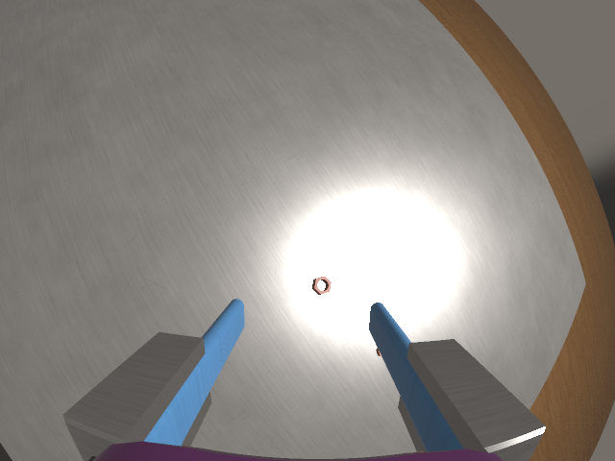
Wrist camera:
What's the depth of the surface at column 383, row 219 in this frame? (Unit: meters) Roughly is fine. Roughly 0.26 meters.
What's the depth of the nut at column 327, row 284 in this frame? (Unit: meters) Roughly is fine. Roughly 0.22 meters.
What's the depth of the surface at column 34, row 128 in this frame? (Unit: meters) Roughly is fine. Roughly 0.17 meters.
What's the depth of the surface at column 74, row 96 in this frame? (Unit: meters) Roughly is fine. Roughly 0.19 meters.
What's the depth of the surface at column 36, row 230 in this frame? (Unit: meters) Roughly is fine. Roughly 0.16 meters.
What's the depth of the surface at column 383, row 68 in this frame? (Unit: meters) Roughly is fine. Roughly 0.32 meters.
